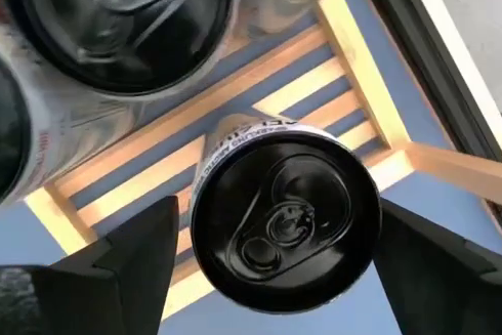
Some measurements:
Q: How big is the gap between the gripper tips and the black-topped can seen at 284,220?
A: 0.017 metres
